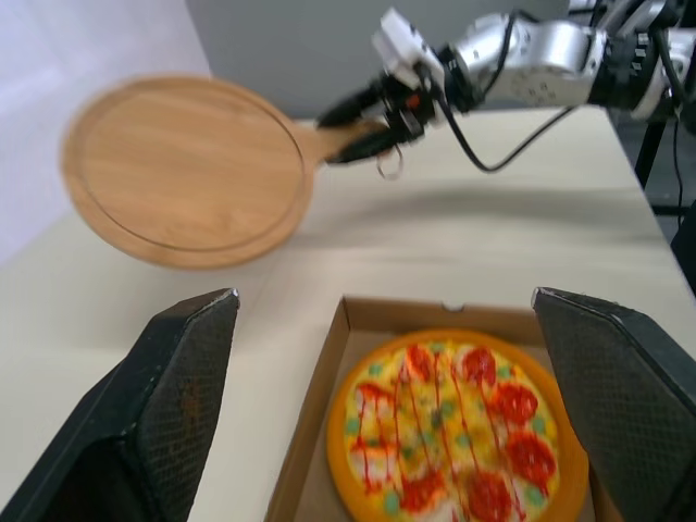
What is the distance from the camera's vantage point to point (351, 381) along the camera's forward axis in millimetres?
322

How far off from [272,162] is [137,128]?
0.353 feet

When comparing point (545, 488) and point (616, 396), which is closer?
point (616, 396)

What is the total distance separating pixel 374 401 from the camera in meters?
0.306

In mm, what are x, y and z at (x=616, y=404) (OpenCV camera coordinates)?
(45, 24, 72)

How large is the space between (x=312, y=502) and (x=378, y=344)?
0.133 metres

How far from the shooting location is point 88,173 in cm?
30.8

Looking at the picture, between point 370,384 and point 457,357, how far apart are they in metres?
0.069

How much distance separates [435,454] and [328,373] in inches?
3.93

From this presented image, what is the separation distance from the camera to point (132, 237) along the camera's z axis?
298 mm

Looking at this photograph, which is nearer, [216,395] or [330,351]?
[216,395]

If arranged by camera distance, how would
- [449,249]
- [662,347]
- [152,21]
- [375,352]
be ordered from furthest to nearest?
[152,21] → [449,249] → [375,352] → [662,347]

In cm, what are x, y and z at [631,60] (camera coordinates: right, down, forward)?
(22.1, -15.8, 33.5)

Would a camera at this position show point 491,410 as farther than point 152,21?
No

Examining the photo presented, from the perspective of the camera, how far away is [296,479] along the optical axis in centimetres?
27.7

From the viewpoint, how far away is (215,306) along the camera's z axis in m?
0.085

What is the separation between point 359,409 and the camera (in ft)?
0.993

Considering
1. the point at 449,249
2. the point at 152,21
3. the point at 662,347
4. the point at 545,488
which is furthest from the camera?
the point at 152,21

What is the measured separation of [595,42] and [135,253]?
38.1cm

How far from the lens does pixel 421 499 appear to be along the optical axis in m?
0.252

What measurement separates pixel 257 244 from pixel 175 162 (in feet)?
0.313

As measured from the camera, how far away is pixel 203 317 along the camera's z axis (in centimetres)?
7.9

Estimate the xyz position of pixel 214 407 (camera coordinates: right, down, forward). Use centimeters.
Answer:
(-2.6, 2.8, 8.4)
